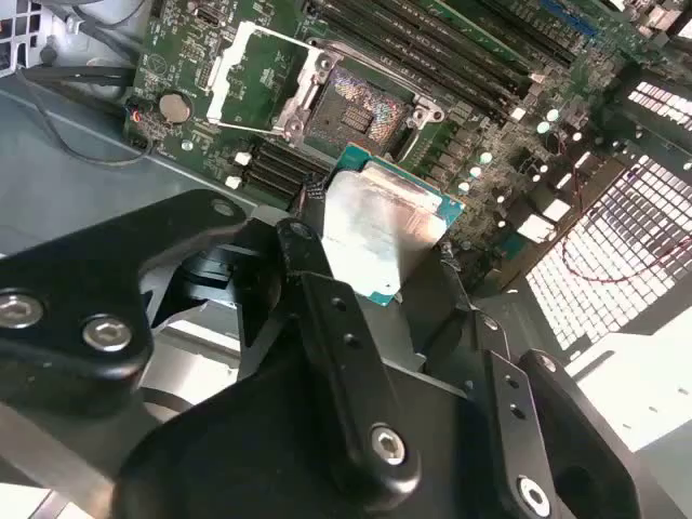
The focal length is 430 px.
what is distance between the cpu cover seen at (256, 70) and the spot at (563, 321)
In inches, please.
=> About 10.0 in
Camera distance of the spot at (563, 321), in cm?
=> About 27.2 cm
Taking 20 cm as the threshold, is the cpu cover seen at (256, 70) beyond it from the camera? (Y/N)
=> Y
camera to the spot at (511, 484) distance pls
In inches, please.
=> About 2.6 in
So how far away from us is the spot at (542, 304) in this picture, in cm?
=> About 29.6 cm
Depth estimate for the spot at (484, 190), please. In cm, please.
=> About 32.3 cm
